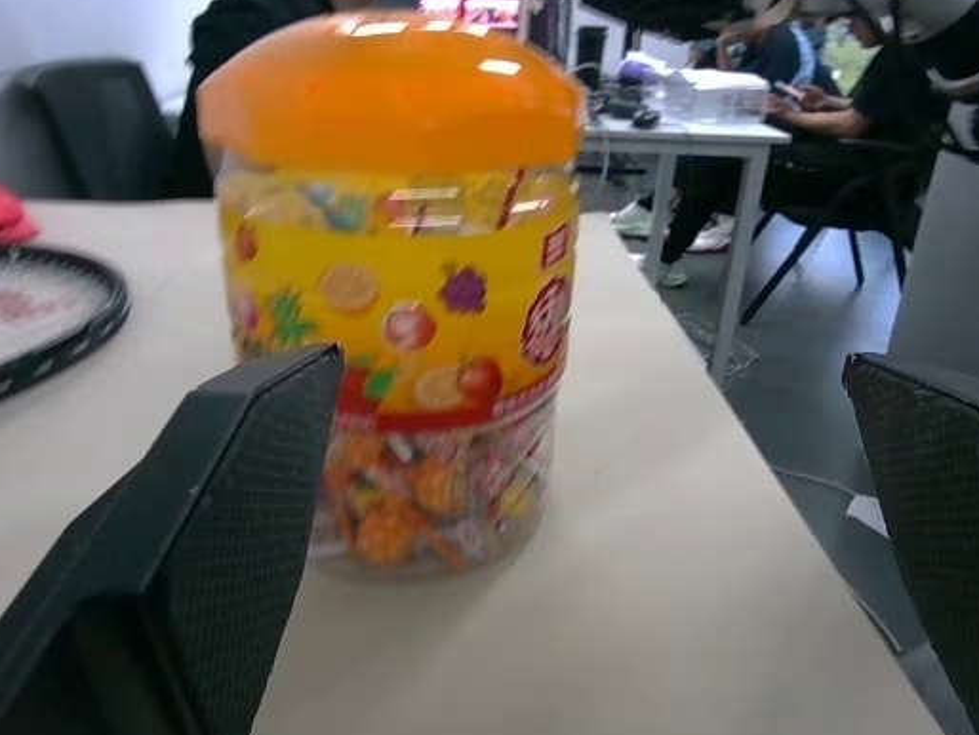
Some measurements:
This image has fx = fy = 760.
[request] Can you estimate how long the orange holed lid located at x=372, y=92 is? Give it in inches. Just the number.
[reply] 5.2
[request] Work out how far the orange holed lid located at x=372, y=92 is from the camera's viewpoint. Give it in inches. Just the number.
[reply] 8.9
